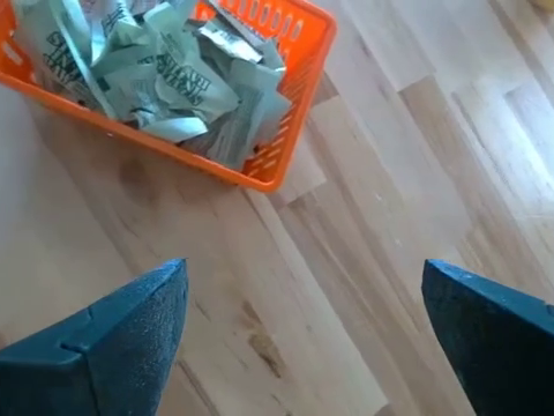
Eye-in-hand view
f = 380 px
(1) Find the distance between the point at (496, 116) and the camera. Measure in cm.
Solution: I'd estimate 30.7 centimeters.
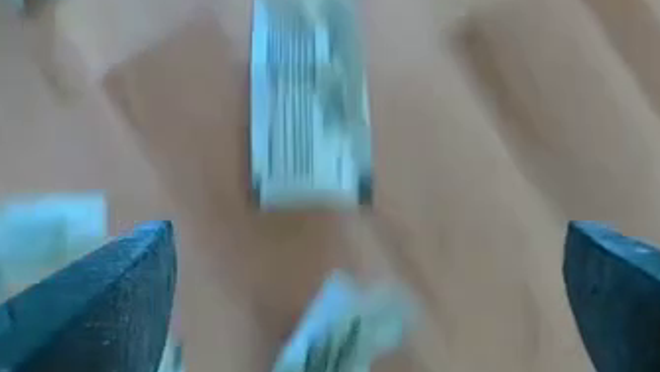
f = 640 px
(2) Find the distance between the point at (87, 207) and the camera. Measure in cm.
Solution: I'd estimate 18.2 centimeters.
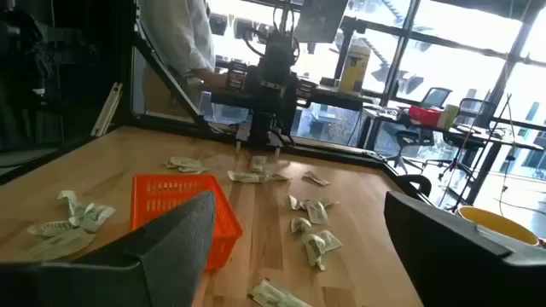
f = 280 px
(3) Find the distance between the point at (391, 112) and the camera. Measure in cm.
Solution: I'd estimate 236.6 centimeters.
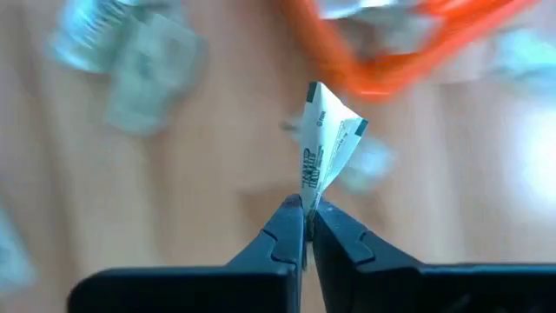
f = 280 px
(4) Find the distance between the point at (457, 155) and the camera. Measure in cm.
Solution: I'd estimate 18.1 centimeters.
